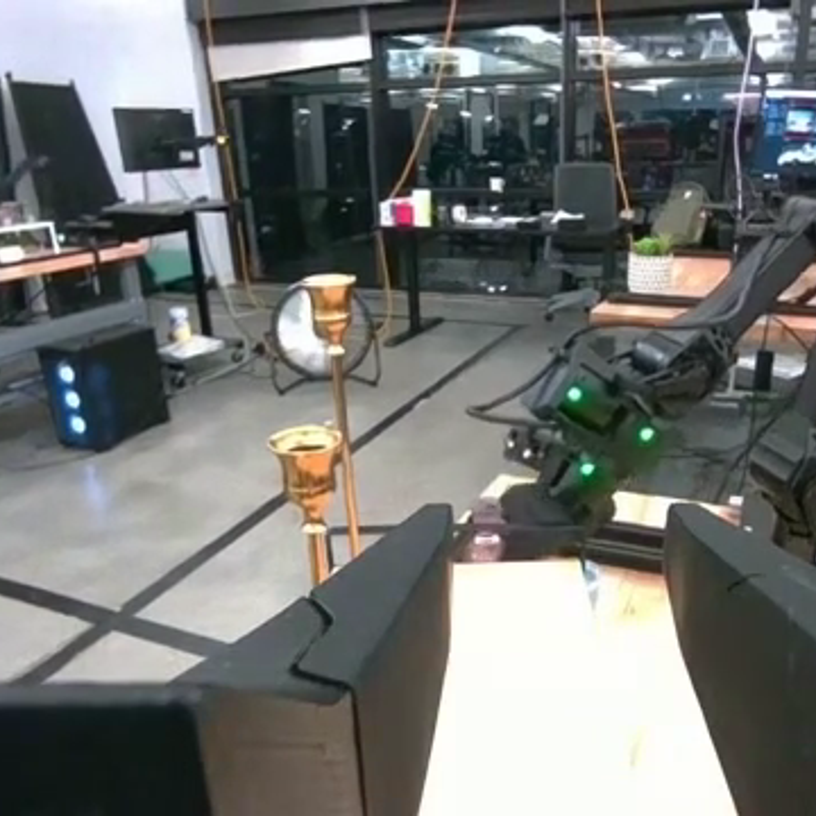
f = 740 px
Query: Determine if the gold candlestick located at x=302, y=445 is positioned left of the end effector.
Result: Yes
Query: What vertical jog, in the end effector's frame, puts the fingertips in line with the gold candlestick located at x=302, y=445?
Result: Down by 67mm
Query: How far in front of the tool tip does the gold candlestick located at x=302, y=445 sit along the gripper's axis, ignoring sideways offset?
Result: 201mm
